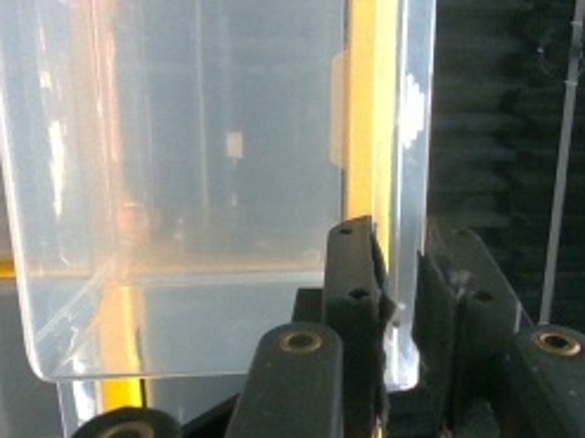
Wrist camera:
Question: I'd like the distance from the camera to the spot at pixel (583, 174). Give it in meters. Tell me briefly.
Answer: Around 2.18 m.

Question: Estimate the real-world distance between the spot at pixel (536, 143) and the spot at pixel (361, 311). Give it in meters. Answer in a sentence.
Answer: I get 2.35 m.

Question: How much more depth does the spot at pixel (564, 91) have than the spot at pixel (361, 311) (meters)? Tell me briefly.
Answer: by 2.03 m

Question: More than 1 m between the camera and the spot at pixel (536, 143)? True or false?
Answer: True

Question: From the camera, how far is the spot at pixel (474, 129) (meters)? Answer in a sentence.
Answer: It's 2.14 m away.

Question: How distant is the spot at pixel (564, 91) from the spot at pixel (481, 20) (meters)? Tell me briefly.
Answer: ~0.48 m

Question: How far is it from the spot at pixel (583, 174) over to the spot at pixel (543, 245) (meters)? Tell me briefly.
Answer: Looks like 0.36 m.

